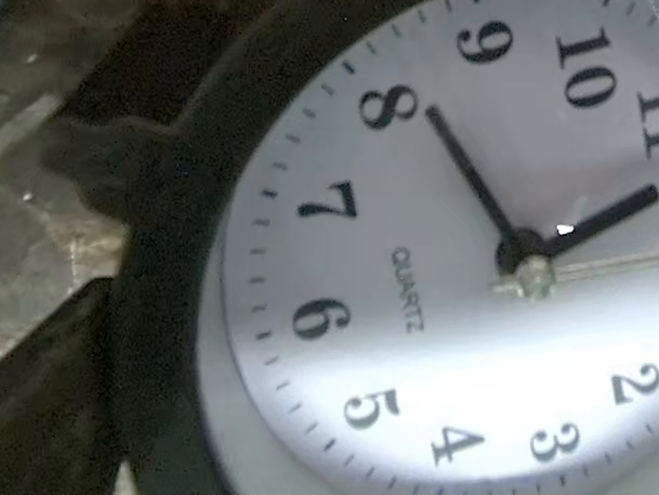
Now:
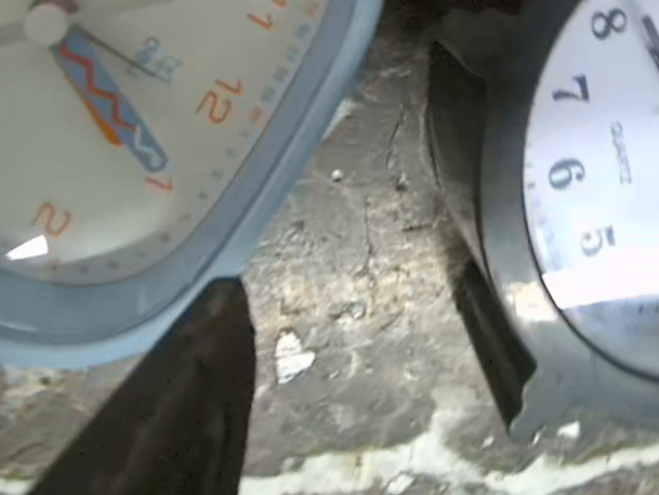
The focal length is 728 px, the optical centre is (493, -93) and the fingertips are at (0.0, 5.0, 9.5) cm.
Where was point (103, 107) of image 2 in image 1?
out of view
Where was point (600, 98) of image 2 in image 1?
[374, 213]
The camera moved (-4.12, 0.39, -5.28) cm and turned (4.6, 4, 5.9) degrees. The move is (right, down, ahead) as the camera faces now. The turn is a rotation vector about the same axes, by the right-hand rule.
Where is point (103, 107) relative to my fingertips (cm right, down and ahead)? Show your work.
Match in image 1: out of view, so can't triangulate
Depth by eye: about 11.7 cm
Right of the camera: about -6.3 cm
Down from the camera: about 3.0 cm
Offset = (right, down, depth) - fingertips = (-6.3, 3.0, 11.7) - (0.0, 5.0, 9.5) = (-6.3, -2.0, 2.2) cm
Would closing now pinch that exact spot? no
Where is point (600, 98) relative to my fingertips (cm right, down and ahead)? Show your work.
Match in image 1: (374, 213)
Lens distortion: small
With the camera's turn undone = (374, 213) rotated by (-4.6, -4, -5.9) degrees = (353, 303)
Shift in x = 353 - 600 = -247 px
Pixels from centre = 353 - 493 = -140 px
Depth = (focal length * move right - pixels from centre * move ahead) / shift = (728 * (-4.12) - (-140) * (-5.28)) / (-247) = (-2999.36 - 739.2) / (-247) = -3738.56 / (-247) = 15.1 cm
Right of the camera: about 2.2 cm
Down from the camera: about 3.7 cm
Offset = (right, down, depth) - fingertips = (2.2, 3.7, 15.1) - (0.0, 5.0, 9.5) = (2.2, -1.3, 5.6) cm
Would closing now pinch that exact spot? no
